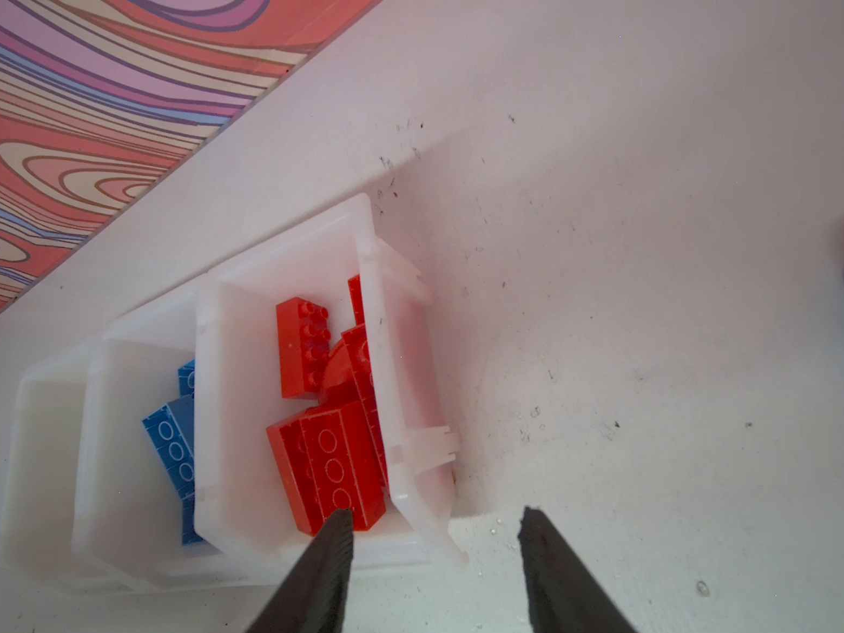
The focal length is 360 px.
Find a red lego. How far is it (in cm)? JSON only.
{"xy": [305, 336], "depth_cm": 25.2}
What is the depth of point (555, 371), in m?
0.210
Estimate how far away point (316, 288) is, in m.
0.254
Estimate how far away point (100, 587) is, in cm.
28.6
